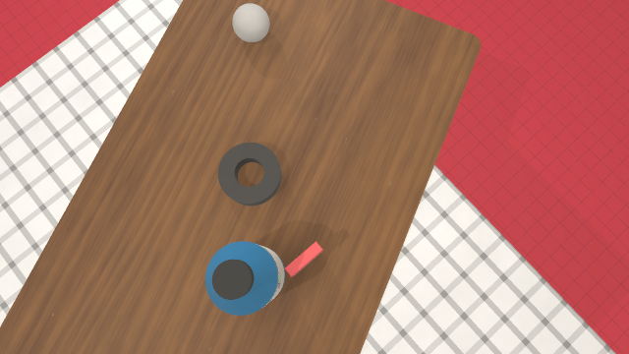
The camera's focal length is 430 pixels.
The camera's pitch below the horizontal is 78°.
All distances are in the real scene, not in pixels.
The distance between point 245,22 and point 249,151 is 0.145 m.
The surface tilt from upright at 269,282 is 33°.
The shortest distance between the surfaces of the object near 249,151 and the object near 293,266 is 0.071 m.
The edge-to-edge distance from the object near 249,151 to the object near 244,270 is 0.044 m.
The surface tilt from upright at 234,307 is 33°.
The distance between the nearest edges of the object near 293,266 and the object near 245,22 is 0.242 m.
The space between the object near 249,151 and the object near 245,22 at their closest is 0.121 m.
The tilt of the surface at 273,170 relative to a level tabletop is 1°.
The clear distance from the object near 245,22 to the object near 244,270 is 0.233 m.
